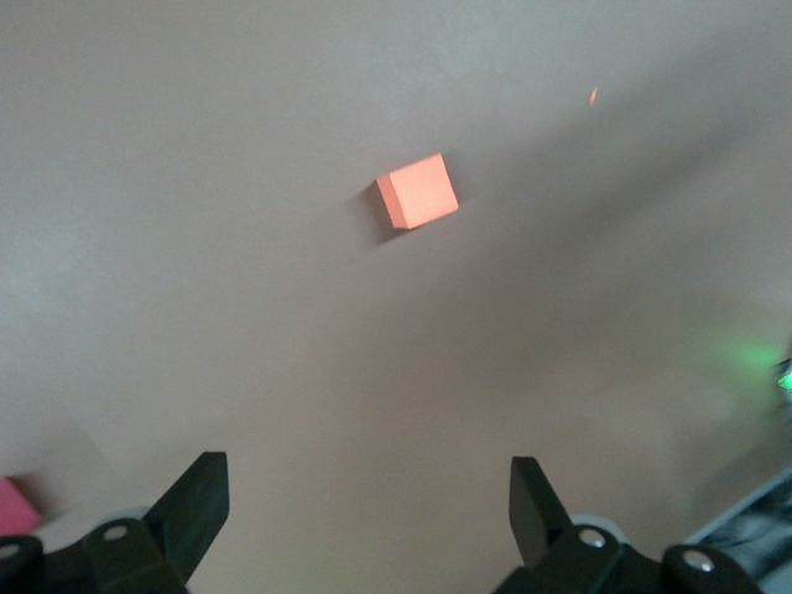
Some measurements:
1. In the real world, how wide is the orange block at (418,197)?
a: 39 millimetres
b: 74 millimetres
b
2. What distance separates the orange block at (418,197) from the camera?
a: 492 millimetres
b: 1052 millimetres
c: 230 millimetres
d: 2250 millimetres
a
